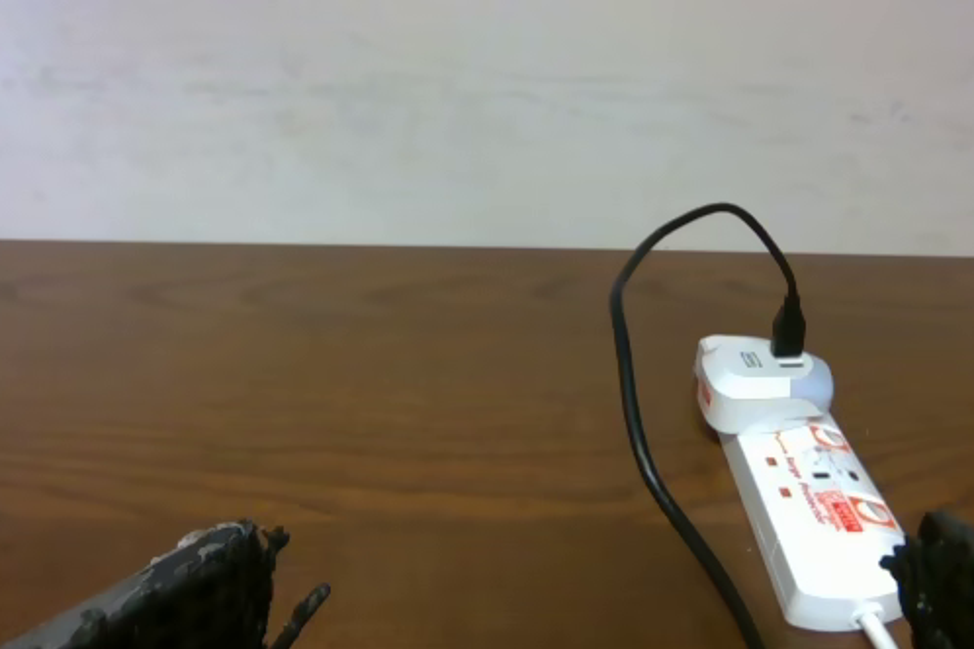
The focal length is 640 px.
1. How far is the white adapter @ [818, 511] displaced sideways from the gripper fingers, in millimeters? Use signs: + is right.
111
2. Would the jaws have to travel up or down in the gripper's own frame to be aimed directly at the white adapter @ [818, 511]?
down
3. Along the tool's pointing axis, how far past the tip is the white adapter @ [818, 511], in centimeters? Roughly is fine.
16
